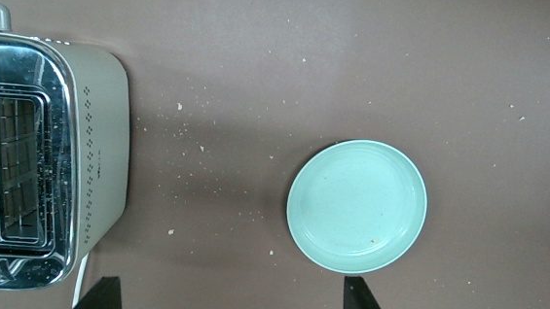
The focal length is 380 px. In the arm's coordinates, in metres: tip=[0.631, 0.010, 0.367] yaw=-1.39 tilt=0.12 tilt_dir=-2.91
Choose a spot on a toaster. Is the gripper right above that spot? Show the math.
Toaster: pixel (47, 98)
Going straight down, the gripper lands at: (248, 131)
Error right in the image ≈ -0.174 m
Error up in the image ≈ 0.067 m
Image right, in the arm's axes = (cos(yaw), sin(yaw)) = (cos(-1.39), sin(-1.39)) = (0.180, -0.984)
Image up, in the arm's axes = (-sin(yaw), cos(yaw)) = (0.984, 0.180)
Move = error right × image right + error up × image up = -0.174 × (0.180, -0.984) + 0.067 × (0.984, 0.180) = (0.035, 0.183) m
Target = tip + move = (0.631, 0.010) + (0.035, 0.183) = (0.666, 0.193) m
Distance to move = √(0.035² + 0.183²) = 0.186 m
Lined up (within 0.02 m)? 0.186 ≥ 0.02, so no
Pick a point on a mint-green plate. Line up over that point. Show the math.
Mint-green plate: pixel (356, 206)
Going straight down, the gripper lands at: (248, 131)
Error right in the image ≈ 0.155 m
Error up in the image ≈ -0.113 m
Image right, in the arm's axes = (cos(yaw), sin(yaw)) = (cos(-1.39), sin(-1.39)) = (0.180, -0.984)
Image up, in the arm's axes = (-sin(yaw), cos(yaw)) = (0.984, 0.180)
Move = error right × image right + error up × image up = 0.155 × (0.180, -0.984) + (-0.113) × (0.984, 0.180) = (-0.083, -0.173) m
Target = tip + move = (0.631, 0.010) + (-0.083, -0.173) = (0.548, -0.163) m
Distance to move = √((-0.083)² + (-0.173)²) = 0.192 m
Lined up to begin with (within 0.02 m)? 0.192 ≥ 0.02, so no
